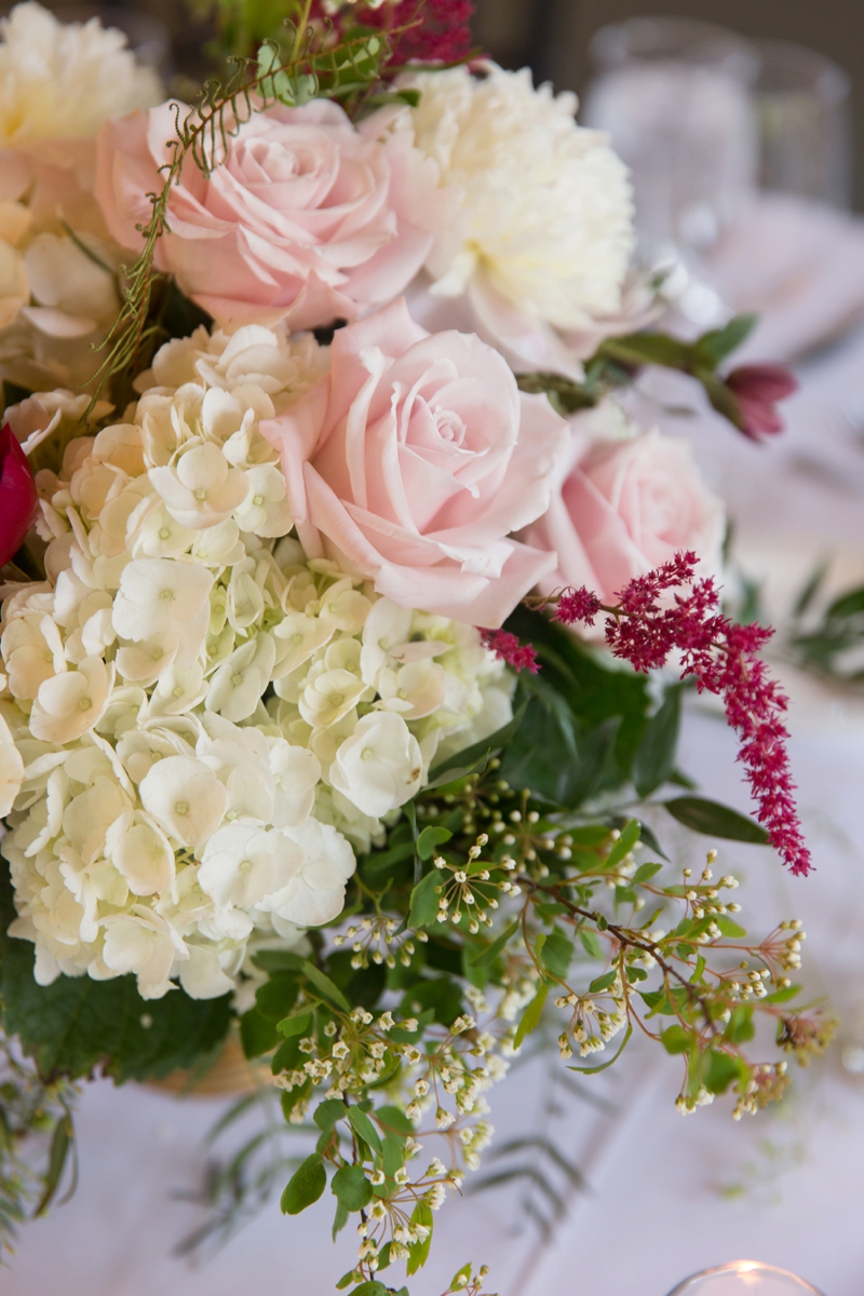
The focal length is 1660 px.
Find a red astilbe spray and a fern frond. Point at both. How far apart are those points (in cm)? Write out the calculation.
Red astilbe spray: at (713, 674), depth ≈ 41.3 cm
Fern frond: at (214, 149), depth ≈ 44.7 cm
Difference across the image ≈ 19.0 cm
Depth difference = 44.7 - 41.3 = 3.4 cm
Distance = √(difference across the image² + depth difference²) = √(19.0² + 3.4²) = 19.3 cm
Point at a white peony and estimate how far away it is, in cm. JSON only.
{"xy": [524, 212], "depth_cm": 49.1}
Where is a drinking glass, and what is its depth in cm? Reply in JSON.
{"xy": [676, 127], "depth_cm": 90.6}
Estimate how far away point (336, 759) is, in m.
0.434
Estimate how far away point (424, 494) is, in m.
0.434
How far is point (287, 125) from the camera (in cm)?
47.6
